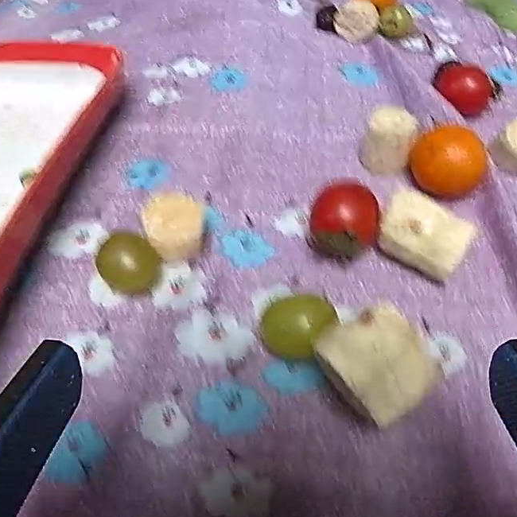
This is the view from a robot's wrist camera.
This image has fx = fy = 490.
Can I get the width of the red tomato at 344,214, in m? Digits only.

0.028

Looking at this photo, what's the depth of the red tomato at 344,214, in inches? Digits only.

7.3

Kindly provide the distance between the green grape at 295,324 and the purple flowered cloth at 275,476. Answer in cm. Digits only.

5.0

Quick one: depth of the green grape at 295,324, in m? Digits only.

0.157

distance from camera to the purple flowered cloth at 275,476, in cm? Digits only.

13.6

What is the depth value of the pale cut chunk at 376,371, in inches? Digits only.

5.2

